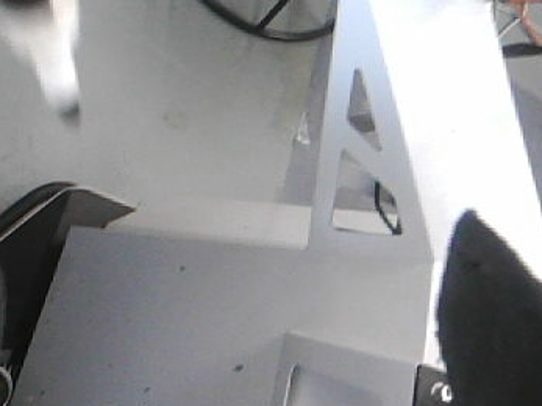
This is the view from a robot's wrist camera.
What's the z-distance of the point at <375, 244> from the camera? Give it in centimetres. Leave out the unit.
57.9

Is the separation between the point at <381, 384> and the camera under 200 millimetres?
no

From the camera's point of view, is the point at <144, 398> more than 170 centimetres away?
no

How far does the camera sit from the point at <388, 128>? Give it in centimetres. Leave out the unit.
50.2

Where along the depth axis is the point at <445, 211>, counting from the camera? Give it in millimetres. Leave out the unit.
533

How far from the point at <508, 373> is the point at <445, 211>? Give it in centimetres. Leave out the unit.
44.5

